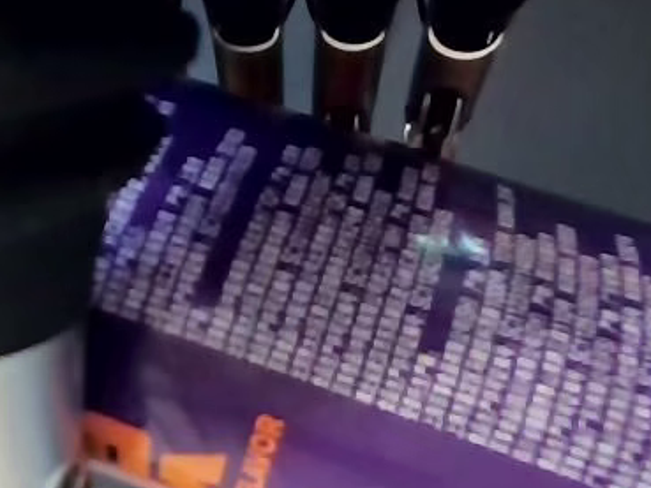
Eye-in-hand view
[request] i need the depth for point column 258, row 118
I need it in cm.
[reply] About 10.2cm.
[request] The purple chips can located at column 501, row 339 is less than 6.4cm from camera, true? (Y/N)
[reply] N
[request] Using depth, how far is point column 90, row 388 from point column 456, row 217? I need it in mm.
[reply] Roughly 70mm in a straight line.
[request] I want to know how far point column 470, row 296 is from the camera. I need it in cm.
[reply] It's about 9.3cm away.
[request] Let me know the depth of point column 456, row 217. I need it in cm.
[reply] The depth is 10.0cm.
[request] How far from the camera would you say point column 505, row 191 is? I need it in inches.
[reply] Close to 4.2in.
